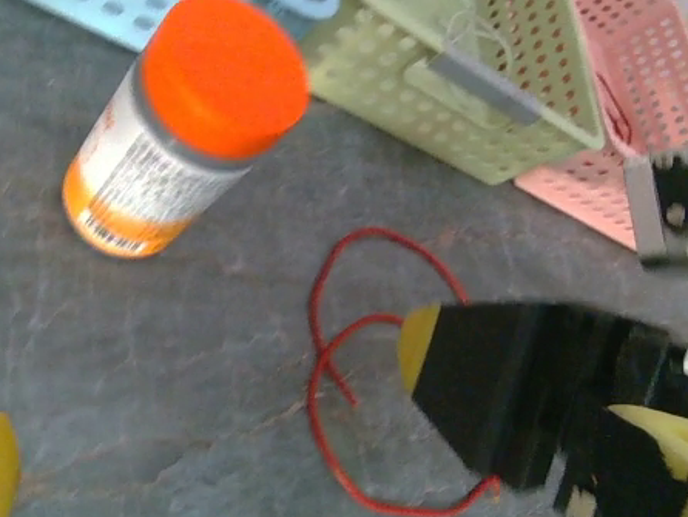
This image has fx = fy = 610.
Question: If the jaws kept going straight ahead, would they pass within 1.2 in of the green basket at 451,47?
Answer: no

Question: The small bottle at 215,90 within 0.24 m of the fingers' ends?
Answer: yes

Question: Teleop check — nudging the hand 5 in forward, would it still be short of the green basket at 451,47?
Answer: yes

